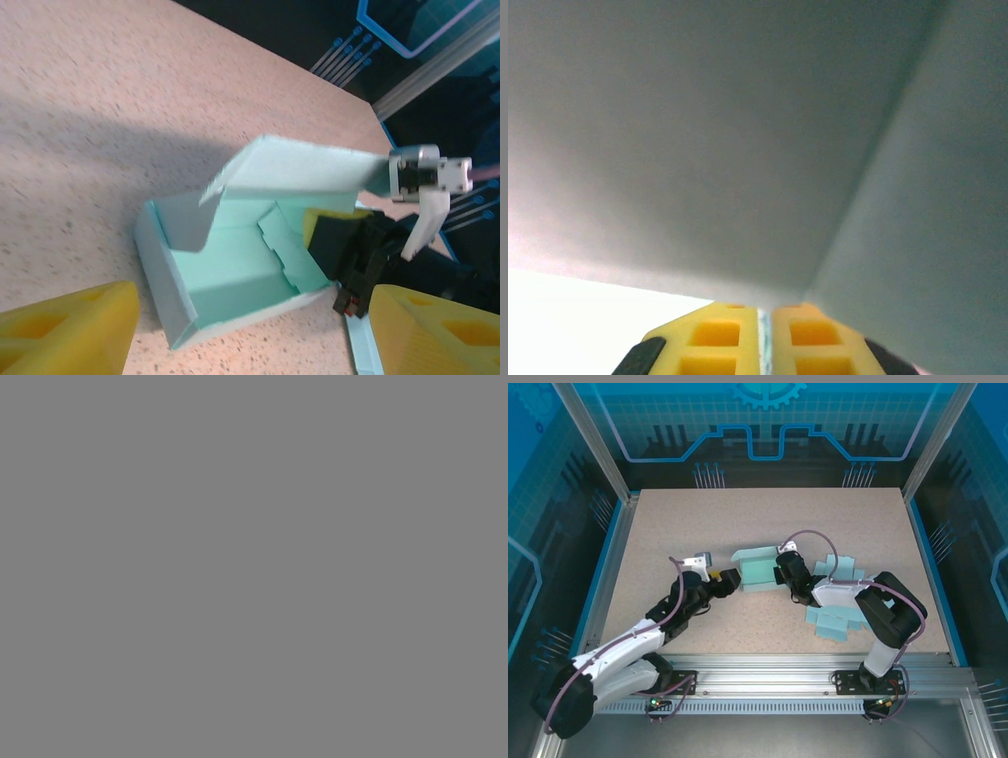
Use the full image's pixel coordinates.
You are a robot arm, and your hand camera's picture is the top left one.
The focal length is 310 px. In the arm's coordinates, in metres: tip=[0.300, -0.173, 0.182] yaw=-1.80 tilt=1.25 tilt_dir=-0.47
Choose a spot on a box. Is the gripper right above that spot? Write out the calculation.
Box: at (235, 269)
Where the gripper would land: (105, 370)
Gap right in the image ≈ 0.091 m
Gap up in the image ≈ 0.093 m
Image right, in the arm's axes = (cos(yaw), sin(yaw)) = (cos(-1.80), sin(-1.80)) = (-0.227, -0.974)
Image up, in the arm's axes = (-sin(yaw), cos(yaw)) = (0.974, -0.227)
Move = gap right * image right + gap up * image up = 0.091 * (-0.227, -0.974) + 0.093 * (0.974, -0.227) = (0.070, -0.110) m
Goal = tip + move = (0.300, -0.173) + (0.070, -0.110) = (0.370, -0.283) m
Distance to move = sqrt(0.070^2 + (-0.110)^2) = 0.130 m
Lined up (within 0.02 m)? 0.130 >= 0.02, so no
